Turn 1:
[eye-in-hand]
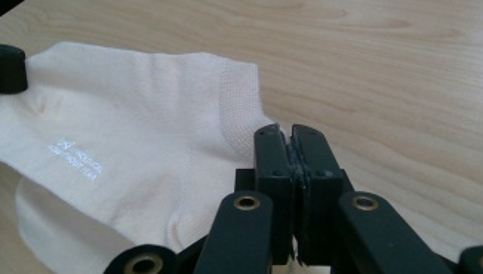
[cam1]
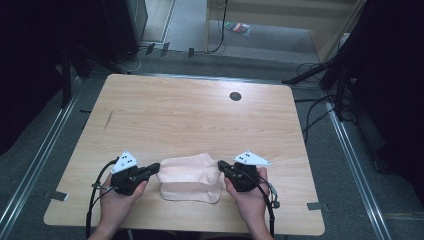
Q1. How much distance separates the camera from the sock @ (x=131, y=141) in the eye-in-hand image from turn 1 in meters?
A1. 0.147 m

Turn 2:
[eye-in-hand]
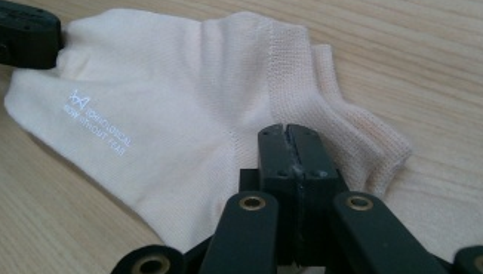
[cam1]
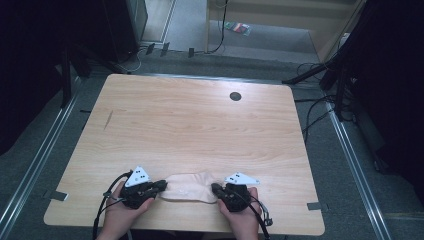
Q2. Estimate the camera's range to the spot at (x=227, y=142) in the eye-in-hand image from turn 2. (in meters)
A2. 0.103 m

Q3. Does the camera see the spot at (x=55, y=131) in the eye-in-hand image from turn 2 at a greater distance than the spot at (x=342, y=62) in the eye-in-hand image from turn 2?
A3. yes

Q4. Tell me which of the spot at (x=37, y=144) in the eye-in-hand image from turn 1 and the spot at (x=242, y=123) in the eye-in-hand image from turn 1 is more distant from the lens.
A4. the spot at (x=37, y=144) in the eye-in-hand image from turn 1

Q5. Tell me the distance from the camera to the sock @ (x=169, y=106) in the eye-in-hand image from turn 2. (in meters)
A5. 0.126 m

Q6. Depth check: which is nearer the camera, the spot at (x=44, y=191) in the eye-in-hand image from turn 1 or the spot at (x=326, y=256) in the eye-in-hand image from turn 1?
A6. the spot at (x=326, y=256) in the eye-in-hand image from turn 1

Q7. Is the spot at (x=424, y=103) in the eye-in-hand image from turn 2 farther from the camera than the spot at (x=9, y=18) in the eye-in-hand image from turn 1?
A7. no

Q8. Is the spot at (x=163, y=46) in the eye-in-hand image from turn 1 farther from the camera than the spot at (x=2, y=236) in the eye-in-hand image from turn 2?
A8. yes

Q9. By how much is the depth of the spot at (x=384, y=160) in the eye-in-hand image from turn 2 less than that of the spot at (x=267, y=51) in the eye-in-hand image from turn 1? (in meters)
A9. 0.172 m

